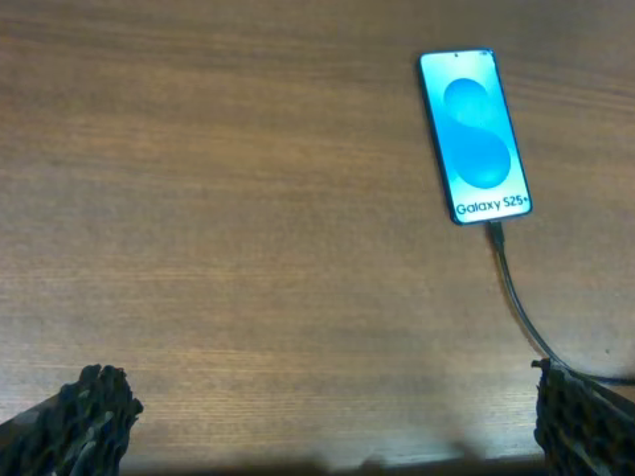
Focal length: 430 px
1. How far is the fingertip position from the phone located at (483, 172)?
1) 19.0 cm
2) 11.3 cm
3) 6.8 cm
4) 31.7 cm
4
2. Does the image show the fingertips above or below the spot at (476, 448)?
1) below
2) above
2
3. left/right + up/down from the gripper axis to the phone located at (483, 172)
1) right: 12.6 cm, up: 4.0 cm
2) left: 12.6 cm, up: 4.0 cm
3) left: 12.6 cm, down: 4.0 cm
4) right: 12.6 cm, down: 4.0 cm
4
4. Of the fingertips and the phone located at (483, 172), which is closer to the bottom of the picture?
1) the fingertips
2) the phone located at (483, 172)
1
